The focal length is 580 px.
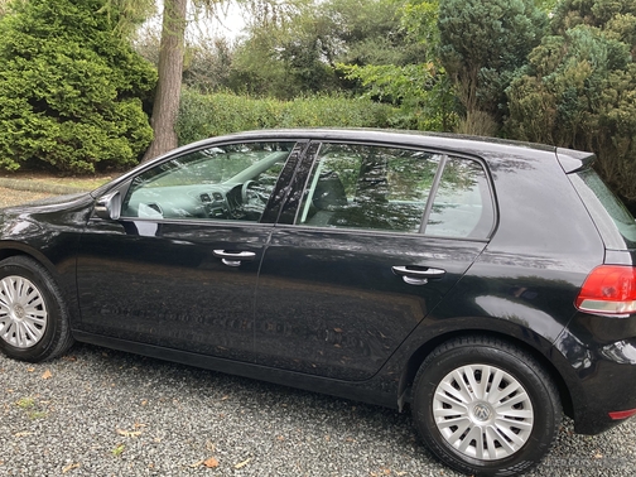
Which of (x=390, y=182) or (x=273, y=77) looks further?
(x=273, y=77)

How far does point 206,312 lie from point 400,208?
123 centimetres

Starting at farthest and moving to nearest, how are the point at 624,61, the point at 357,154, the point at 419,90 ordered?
the point at 419,90
the point at 624,61
the point at 357,154

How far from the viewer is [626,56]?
7.65m

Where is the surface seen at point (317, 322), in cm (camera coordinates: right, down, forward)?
(0, 44, 302)

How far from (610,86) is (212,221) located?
20.5 feet

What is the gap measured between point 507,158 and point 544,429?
4.29 feet

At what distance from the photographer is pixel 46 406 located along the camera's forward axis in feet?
10.6

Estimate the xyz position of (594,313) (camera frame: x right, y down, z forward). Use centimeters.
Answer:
(123, 33, 257)

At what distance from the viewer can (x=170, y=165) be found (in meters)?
3.58

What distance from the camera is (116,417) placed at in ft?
10.4

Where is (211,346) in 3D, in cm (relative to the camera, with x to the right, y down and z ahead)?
(-61, 61, 331)

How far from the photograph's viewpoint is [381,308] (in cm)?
287

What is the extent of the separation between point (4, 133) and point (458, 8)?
8305 millimetres

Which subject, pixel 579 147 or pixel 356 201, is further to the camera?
pixel 579 147

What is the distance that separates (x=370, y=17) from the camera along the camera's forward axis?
23.2 m

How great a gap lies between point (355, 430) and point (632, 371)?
4.66 ft

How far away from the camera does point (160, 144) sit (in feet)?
40.0

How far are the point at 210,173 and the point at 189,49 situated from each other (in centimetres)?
948

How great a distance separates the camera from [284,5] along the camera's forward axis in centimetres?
1162

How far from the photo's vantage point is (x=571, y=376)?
2623 mm

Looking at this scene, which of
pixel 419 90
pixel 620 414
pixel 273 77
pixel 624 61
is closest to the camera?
pixel 620 414
